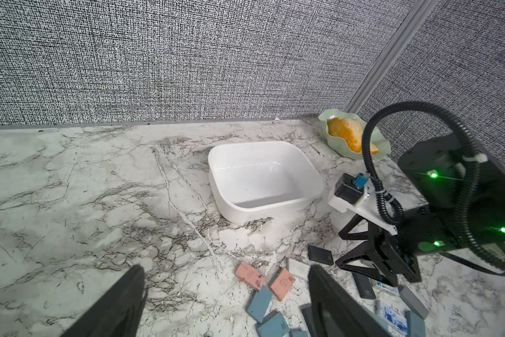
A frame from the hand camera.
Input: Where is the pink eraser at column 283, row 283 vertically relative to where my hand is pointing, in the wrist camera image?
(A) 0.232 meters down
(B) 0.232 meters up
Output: (A)
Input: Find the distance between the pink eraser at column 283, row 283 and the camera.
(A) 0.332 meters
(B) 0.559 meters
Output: (A)
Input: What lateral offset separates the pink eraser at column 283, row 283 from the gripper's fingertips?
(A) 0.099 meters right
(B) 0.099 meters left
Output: (A)
